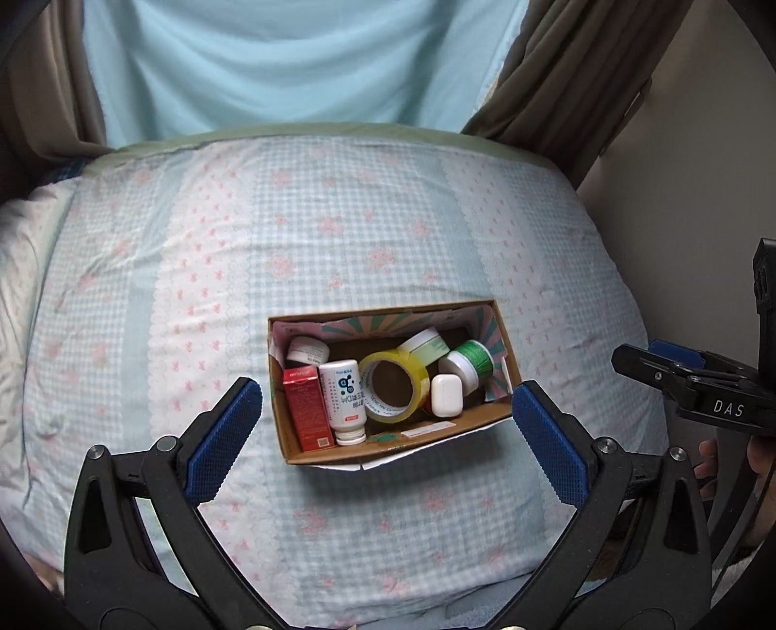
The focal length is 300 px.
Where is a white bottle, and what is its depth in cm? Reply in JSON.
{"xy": [345, 394], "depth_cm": 34.3}
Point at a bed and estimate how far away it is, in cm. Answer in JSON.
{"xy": [338, 233], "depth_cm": 52.1}
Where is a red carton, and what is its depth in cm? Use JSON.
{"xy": [307, 409], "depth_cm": 32.9}
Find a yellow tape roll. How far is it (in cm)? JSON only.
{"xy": [393, 386], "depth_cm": 42.8}
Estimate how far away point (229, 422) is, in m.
0.090
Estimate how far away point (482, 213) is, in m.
0.626
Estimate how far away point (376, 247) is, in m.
0.525
